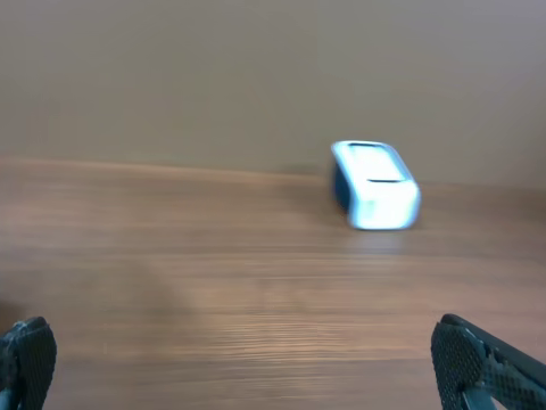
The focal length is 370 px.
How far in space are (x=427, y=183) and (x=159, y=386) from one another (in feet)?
1.96

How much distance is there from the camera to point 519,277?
0.48 metres

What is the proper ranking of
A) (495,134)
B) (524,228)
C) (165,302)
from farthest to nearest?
(495,134) → (524,228) → (165,302)

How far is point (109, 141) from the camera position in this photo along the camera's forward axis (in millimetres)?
573

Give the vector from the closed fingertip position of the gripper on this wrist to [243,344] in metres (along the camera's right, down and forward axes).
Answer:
(-0.017, 0.085, 0.219)

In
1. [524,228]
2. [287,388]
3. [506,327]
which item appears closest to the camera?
[287,388]

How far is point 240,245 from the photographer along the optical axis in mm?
443

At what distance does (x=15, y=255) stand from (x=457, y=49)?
670 millimetres

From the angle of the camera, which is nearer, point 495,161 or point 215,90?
point 215,90

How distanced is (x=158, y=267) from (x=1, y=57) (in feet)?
1.28

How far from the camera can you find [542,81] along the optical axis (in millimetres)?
647

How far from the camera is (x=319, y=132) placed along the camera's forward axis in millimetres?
627

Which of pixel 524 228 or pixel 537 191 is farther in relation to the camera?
pixel 537 191

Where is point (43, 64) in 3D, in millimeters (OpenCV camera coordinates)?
(-327, -201, 500)

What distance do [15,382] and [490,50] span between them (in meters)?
0.72

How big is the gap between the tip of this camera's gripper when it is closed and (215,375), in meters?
0.22

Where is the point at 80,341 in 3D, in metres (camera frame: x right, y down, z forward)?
(-0.157, 0.110, 0.287)

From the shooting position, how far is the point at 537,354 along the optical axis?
36.0 centimetres

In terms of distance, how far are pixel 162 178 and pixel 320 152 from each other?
27.0 cm

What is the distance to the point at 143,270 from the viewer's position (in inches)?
14.74

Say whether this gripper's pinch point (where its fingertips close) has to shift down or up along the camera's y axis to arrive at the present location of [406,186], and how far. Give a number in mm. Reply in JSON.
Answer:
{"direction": "up", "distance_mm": 60}

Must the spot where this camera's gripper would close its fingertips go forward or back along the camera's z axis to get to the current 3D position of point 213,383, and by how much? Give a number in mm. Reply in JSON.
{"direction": "forward", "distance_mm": 182}

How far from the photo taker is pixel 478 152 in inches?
27.46

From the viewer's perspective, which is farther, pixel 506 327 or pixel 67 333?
pixel 506 327

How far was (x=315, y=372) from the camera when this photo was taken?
0.30 meters

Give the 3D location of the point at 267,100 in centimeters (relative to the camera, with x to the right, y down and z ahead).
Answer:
(-0.9, -16.4, 58.5)

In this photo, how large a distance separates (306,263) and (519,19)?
1.673 feet
